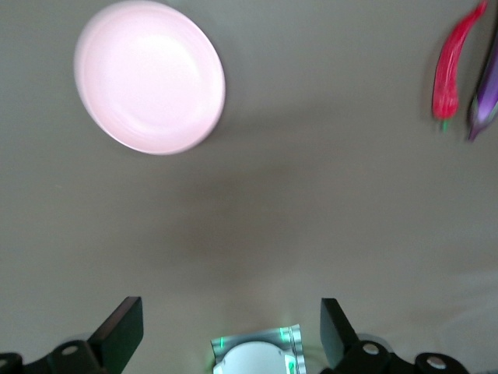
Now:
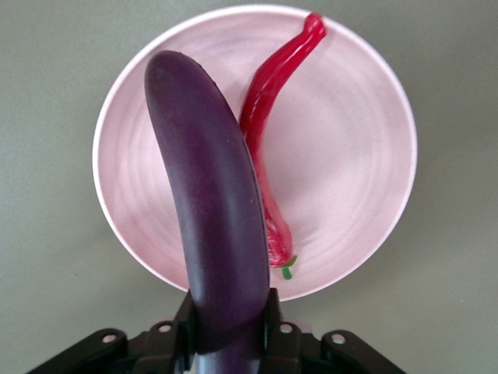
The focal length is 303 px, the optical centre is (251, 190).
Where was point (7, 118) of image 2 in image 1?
[49, 14]
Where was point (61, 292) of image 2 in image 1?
[33, 116]
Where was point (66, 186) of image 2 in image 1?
[62, 58]
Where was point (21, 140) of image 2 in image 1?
[50, 27]
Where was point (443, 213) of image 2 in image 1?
[242, 143]
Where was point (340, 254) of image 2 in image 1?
[185, 141]
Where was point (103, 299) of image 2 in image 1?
[55, 130]
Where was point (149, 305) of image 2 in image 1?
[79, 143]
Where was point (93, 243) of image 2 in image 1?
[63, 93]
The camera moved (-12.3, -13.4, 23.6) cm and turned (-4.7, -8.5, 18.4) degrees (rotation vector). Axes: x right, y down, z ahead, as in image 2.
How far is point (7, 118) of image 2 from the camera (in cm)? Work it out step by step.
Match in image 1: (49, 14)
Lens distortion: small
Corrected for the turn = (49, 14) rotated by (4.7, 8.5, -18.4) degrees = (57, 62)
Shift in y = 62 - 118 = -56 px
Pixels from centre = 62 - 190 = -128 px
Depth = (focal length * move down - pixels from centre * move ahead) / shift = (303 * (-13.4) - (-128) * 23.6) / (-56) = (-4060.2 - (-3020.8)) / (-56) = -1039.4 / (-56) = 18.6 cm
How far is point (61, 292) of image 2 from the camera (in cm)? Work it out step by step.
Match in image 1: (33, 116)
Lens distortion: small
Corrected for the turn = (33, 116) rotated by (4.7, 8.5, -18.4) degrees = (78, 158)
Shift in y = 158 - 292 = -134 px
Pixels from centre = 158 - 190 = -32 px
Depth = (focal length * move down - pixels from centre * move ahead) / shift = (303 * (-13.4) - (-32) * 23.6) / (-134) = (-4060.2 - (-755.2)) / (-134) = -3305 / (-134) = 24.7 cm
